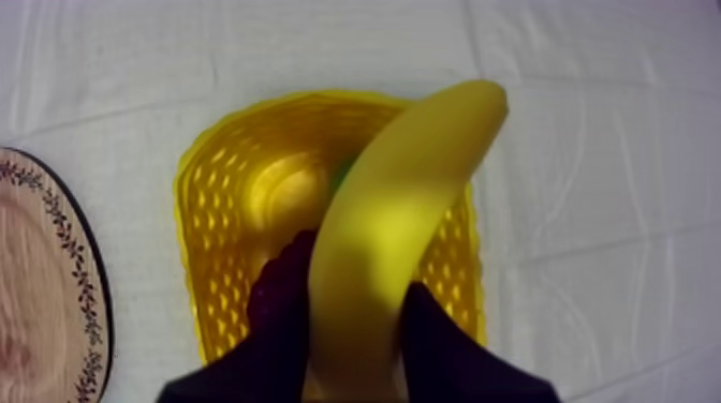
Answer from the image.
Q1. depth of point x=574, y=92
In centimeters, please. Number only.
A1. 37.8

Q2. How far are point x=574, y=92 and point x=91, y=203 from each other? In centimeters, please. Number only.
A2. 47.7

Q3. Find the depth of point x=91, y=203. In centimeters, please. Number only.
A3. 31.6

Q4. Find the distance between point x=512, y=66 and the camera. In centimeters, please. Number only.
A4. 36.9

